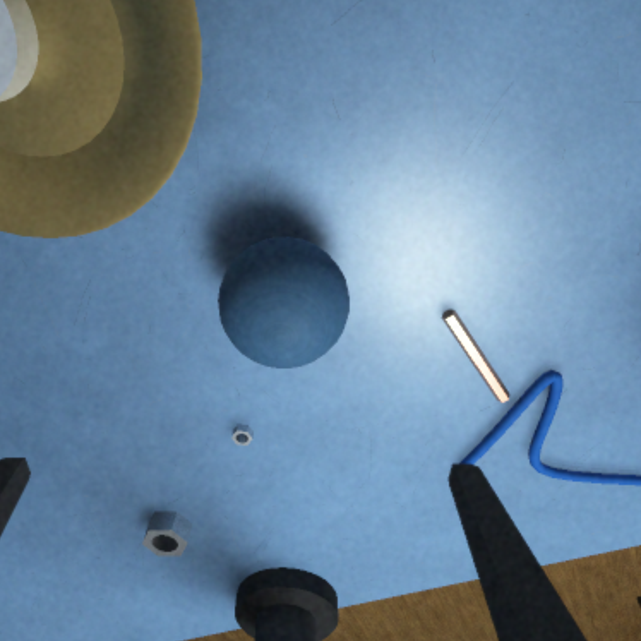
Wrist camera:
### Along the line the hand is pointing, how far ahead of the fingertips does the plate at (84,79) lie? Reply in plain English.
The remaining forward travel before the fingers are even with the plate is 167 mm.

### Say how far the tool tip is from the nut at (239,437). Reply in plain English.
Measured at the fingertips, my distance to the nut at (239,437) is 222 mm.

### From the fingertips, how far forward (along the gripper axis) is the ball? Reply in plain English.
The approach depth from the fingertips to the ball is about 102 mm.

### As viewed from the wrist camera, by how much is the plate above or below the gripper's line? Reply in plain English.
On the wrist cam picture, the plate is away from where the fingers aim, vertically, by 73 mm up.

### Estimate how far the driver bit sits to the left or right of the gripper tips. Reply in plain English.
Compared with the fingertips, the driver bit sits off to the side by 125 mm right.

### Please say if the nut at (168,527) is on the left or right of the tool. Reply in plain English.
Measured against the claw, the nut at (168,527) lies left.

